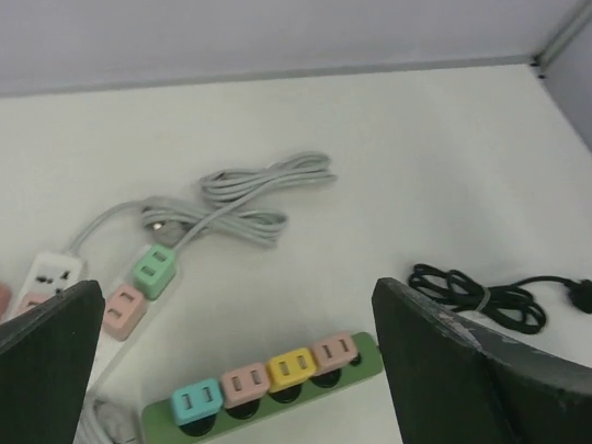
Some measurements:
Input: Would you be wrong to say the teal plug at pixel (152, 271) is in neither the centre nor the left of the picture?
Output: yes
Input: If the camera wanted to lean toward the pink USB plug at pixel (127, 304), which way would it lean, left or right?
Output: left
